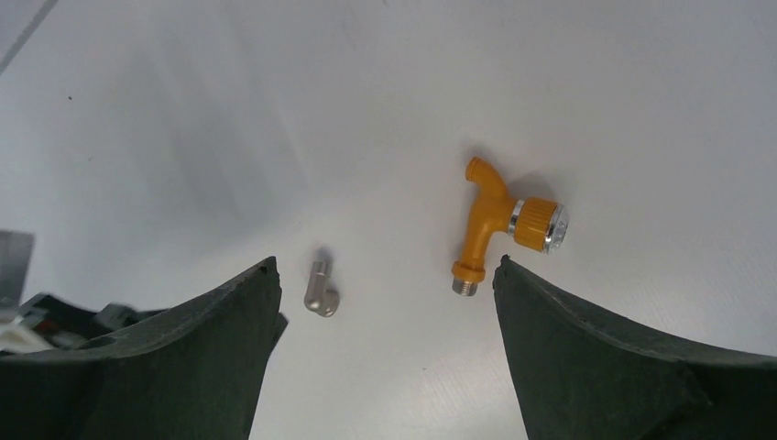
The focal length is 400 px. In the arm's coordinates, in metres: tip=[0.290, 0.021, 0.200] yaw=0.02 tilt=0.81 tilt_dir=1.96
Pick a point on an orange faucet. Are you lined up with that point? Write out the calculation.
Orange faucet: at (532, 219)
Where the gripper would land if it went straight down: (468, 209)
Error right in the picture: about 0.050 m
Error up in the picture: about -0.003 m
Picture right, in the arm's axes = (cos(yaw), sin(yaw)) = (cos(0.02), sin(0.02)) = (1.000, 0.020)
Picture up, in the arm's axes = (-sin(yaw), cos(yaw)) = (-0.020, 1.000)
Move = error right * picture right + error up * picture up = 0.050 * (1.000, 0.020) + (-0.003) * (-0.020, 1.000) = (0.050, -0.002) m
Goal = tip + move = (0.290, 0.021) + (0.050, -0.002) = (0.340, 0.019) m
Distance to move = sqrt(0.050^2 + (-0.002)^2) = 0.050 m
Lined up (within 0.02 m)? 0.050 >= 0.02, so no
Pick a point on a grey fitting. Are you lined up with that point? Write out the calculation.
Grey fitting: at (322, 298)
Where the gripper would land if it went straight down: (468, 209)
Error right in the picture: about -0.131 m
Error up in the picture: about -0.088 m
Picture right, in the arm's axes = (cos(yaw), sin(yaw)) = (cos(0.02), sin(0.02)) = (1.000, 0.020)
Picture up, in the arm's axes = (-sin(yaw), cos(yaw)) = (-0.020, 1.000)
Move = error right * picture right + error up * picture up = -0.131 * (1.000, 0.020) + (-0.088) * (-0.020, 1.000) = (-0.129, -0.091) m
Goal = tip + move = (0.290, 0.021) + (-0.129, -0.091) = (0.161, -0.070) m
Distance to move = sqrt((-0.129)^2 + (-0.091)^2) = 0.158 m
Lined up (within 0.02 m)? 0.158 >= 0.02, so no
